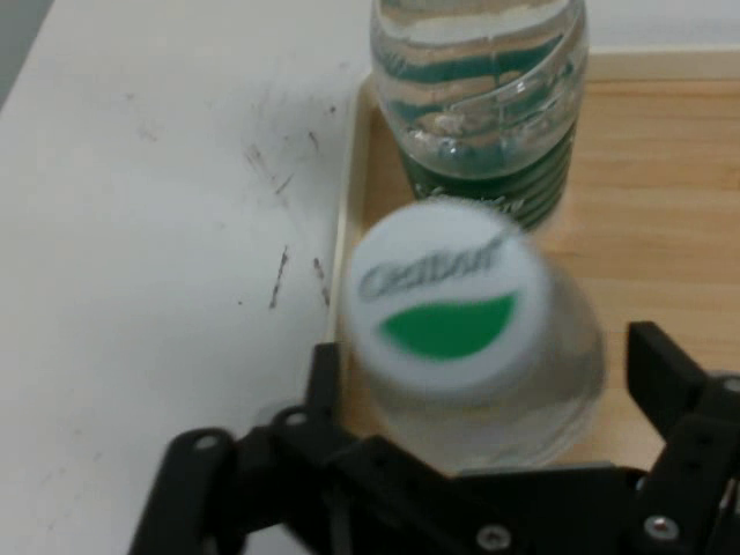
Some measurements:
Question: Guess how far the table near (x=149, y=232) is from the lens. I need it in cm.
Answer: ~33.6 centimeters.

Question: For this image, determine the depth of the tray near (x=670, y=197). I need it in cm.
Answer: ~29.5 centimeters.

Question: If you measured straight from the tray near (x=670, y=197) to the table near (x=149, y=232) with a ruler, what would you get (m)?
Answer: ~0.235 meters.

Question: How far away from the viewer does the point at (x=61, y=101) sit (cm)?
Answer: ~36.5 centimeters.

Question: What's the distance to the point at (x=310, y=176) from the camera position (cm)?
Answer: ~33.1 centimeters.

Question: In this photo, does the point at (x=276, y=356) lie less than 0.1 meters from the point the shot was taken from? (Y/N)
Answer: N.

